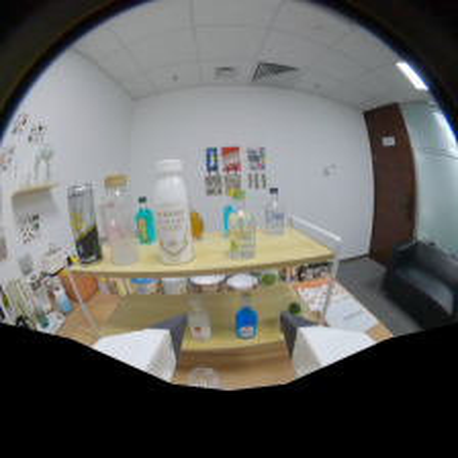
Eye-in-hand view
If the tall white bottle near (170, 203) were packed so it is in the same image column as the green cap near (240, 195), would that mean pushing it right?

yes

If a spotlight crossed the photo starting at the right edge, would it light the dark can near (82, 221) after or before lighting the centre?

after

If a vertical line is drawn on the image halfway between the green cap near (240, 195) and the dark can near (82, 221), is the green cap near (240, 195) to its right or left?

right

